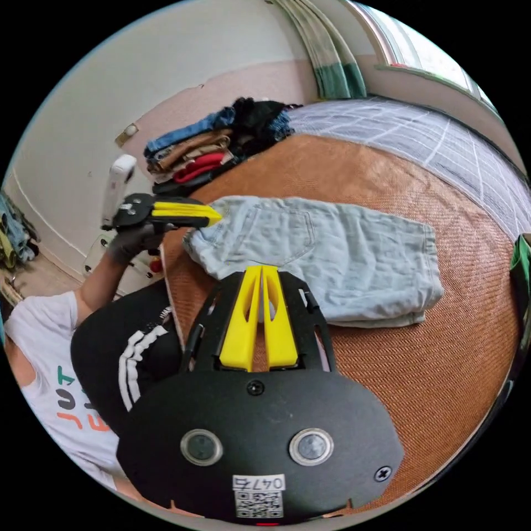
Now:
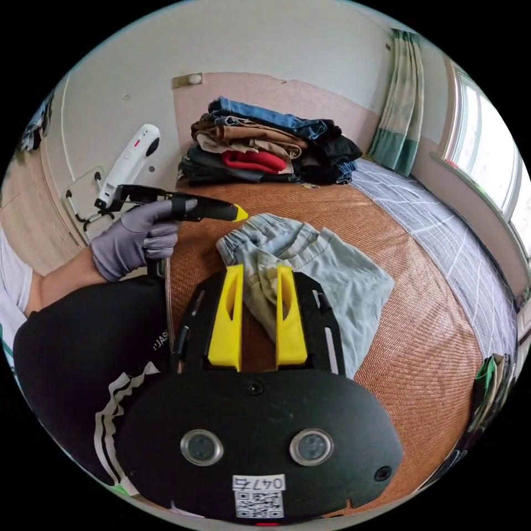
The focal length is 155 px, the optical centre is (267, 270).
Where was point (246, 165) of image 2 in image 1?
[193, 173]
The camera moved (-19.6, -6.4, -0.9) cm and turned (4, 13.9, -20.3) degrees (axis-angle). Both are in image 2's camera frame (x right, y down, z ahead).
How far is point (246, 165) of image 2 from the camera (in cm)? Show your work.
Same point in image 1: (193, 173)
Lens distortion: too large to triangulate
Depth ~ 47.6 cm
